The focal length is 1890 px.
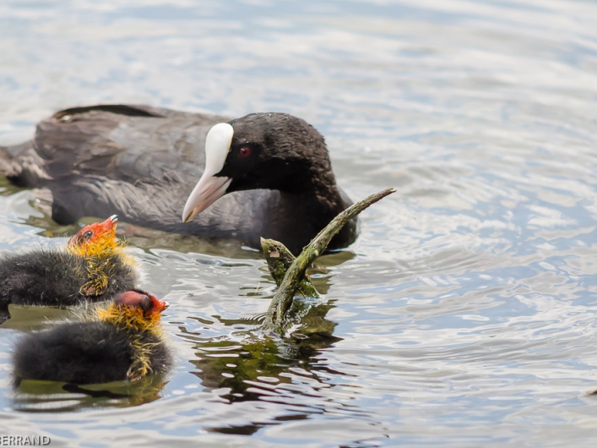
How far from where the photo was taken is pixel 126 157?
13.7 m

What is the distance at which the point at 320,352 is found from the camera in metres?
9.77

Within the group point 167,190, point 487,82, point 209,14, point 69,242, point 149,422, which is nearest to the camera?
point 149,422

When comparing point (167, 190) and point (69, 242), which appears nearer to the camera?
point (69, 242)

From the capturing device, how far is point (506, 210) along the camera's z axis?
13894mm

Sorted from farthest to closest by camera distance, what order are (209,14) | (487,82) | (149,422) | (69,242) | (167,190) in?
(209,14) → (487,82) → (167,190) → (69,242) → (149,422)

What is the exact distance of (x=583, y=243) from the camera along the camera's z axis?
12.7 m

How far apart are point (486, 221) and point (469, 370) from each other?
4.20 meters

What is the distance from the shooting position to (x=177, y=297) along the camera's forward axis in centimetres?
1107

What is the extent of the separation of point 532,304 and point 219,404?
2.99 meters

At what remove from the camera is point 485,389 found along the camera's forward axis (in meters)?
9.09

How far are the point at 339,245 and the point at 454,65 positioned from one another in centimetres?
746

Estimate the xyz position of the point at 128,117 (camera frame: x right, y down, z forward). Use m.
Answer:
(-1.31, -0.82, 14.55)

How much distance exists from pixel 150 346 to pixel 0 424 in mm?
978

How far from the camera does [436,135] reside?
16.7 meters

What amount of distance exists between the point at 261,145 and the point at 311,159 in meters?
0.42

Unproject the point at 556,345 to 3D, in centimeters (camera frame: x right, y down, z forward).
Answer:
(137, 64, 1004)

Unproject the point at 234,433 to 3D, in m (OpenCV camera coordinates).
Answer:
(-0.28, 0.91, 8.24)

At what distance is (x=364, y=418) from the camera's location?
8510mm

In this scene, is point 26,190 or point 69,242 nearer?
point 69,242

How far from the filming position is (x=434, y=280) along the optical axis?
11.8 metres

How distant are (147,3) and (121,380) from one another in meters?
14.7

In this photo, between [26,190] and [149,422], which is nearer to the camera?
[149,422]
